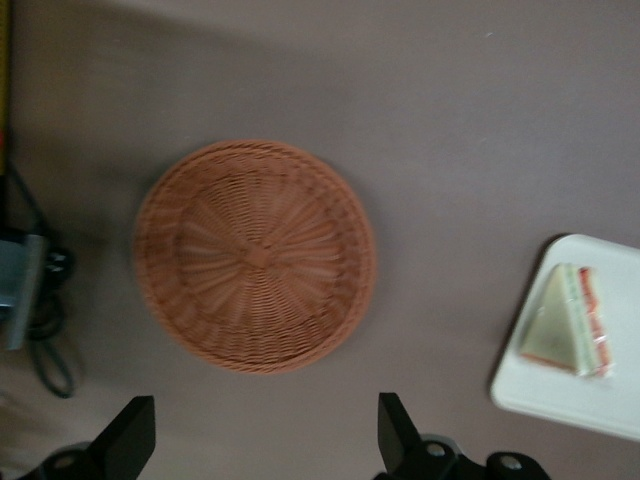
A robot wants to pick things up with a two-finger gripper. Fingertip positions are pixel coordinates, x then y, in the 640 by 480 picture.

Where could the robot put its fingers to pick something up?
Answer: [[554, 355], [612, 345]]

